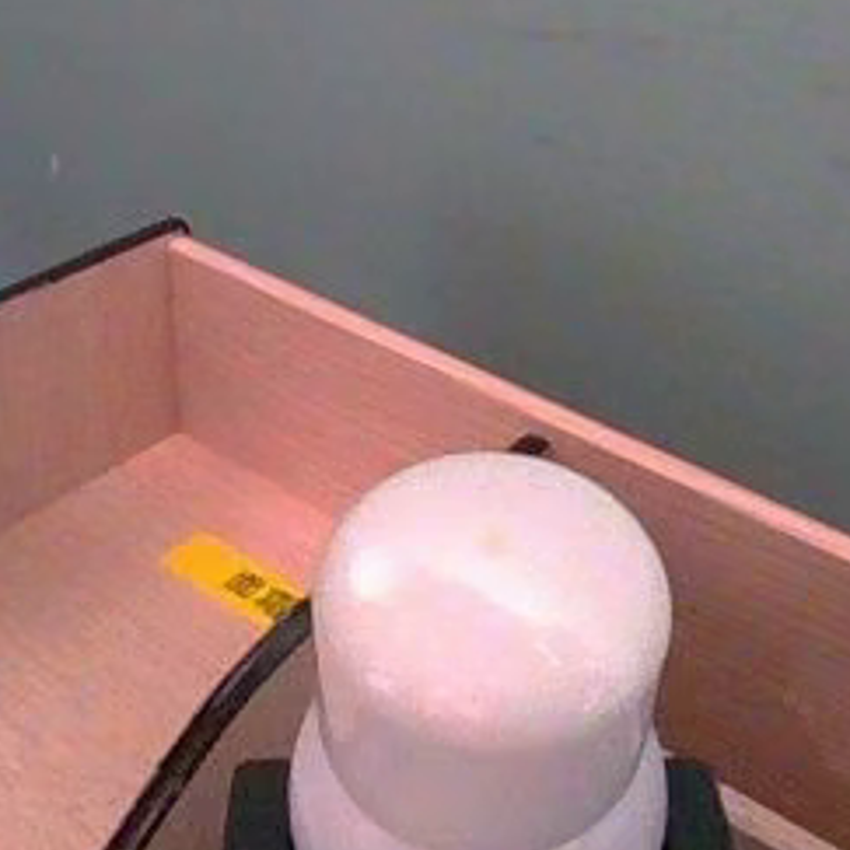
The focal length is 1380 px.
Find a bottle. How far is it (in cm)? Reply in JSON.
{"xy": [473, 760], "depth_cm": 12.6}
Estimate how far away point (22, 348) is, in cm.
29.5
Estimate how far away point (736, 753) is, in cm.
26.4
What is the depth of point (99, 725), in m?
0.263
